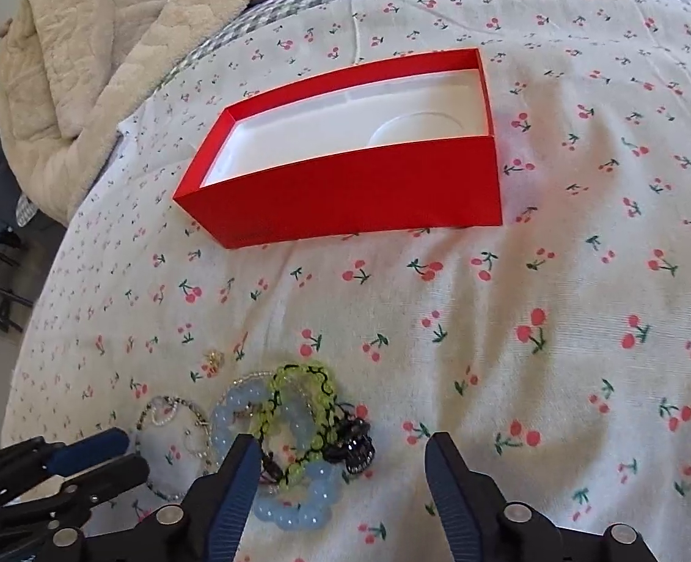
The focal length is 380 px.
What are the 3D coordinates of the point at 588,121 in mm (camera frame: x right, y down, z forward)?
(144, -103, 179)

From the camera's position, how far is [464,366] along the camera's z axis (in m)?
0.146

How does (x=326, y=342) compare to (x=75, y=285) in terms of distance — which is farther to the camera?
(x=75, y=285)

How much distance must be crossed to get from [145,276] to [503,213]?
0.249 m

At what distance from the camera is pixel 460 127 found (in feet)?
0.562

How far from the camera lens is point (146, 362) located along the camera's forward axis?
8.78 inches

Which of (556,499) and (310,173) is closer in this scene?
(556,499)

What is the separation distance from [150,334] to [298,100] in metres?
0.187

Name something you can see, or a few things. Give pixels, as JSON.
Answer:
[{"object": "beige blanket", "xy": [110, 38]}]

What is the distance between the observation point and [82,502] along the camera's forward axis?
4.95 inches

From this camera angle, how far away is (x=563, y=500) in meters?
0.102

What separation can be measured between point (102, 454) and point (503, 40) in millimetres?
419

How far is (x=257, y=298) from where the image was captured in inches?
8.31

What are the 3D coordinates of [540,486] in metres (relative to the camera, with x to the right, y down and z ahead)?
(0.072, 0.071, 0.108)

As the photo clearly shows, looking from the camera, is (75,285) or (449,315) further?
(75,285)

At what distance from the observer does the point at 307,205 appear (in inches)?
7.62

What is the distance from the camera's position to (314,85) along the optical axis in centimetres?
22.2

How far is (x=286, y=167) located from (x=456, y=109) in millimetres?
93
